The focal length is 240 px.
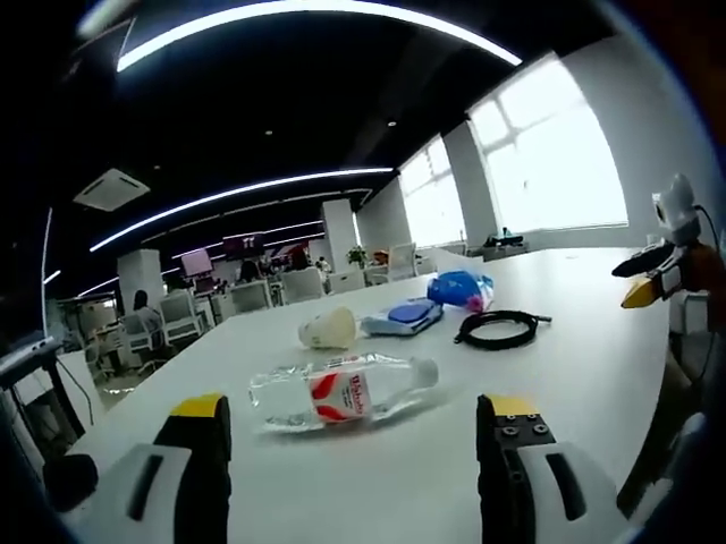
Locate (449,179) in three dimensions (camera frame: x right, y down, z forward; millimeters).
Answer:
(1585, -1891, 3639)

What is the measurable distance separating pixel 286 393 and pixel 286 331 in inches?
17.08

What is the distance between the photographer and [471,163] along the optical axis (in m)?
2.967

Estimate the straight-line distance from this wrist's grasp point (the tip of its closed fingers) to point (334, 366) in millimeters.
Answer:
87

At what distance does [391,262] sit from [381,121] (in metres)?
2.484

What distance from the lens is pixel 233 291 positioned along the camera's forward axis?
8.179 feet

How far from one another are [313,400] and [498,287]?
0.643m

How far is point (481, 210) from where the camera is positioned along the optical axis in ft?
9.936

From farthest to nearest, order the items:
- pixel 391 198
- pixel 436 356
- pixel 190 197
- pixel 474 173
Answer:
pixel 391 198
pixel 190 197
pixel 474 173
pixel 436 356

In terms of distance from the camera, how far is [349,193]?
593.2cm

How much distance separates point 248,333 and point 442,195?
4.215m

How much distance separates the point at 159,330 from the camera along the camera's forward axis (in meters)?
2.586

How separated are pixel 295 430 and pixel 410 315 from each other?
0.342m

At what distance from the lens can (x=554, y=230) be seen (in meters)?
1.814

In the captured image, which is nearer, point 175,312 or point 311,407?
point 311,407

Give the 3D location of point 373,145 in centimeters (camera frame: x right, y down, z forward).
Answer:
(29.0, -280.1, 408.8)

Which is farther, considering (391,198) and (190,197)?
(391,198)

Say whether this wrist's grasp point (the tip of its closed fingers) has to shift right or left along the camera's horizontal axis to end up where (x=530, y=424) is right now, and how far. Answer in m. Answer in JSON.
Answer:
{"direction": "right", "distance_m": 0.069}

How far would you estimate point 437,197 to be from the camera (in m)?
4.143

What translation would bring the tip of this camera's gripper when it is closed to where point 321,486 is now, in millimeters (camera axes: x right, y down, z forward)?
(-24, 92, 0)

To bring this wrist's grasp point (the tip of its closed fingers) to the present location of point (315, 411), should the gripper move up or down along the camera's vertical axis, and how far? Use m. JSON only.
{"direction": "down", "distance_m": 0.059}

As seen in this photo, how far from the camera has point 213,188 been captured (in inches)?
154.64

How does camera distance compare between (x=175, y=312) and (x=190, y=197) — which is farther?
(x=190, y=197)

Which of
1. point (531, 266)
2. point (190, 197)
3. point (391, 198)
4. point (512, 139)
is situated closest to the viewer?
point (531, 266)

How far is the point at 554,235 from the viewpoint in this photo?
1.830 m

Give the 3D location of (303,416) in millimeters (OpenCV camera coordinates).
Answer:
(-51, 117, 190)

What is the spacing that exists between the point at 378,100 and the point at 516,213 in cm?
249.3
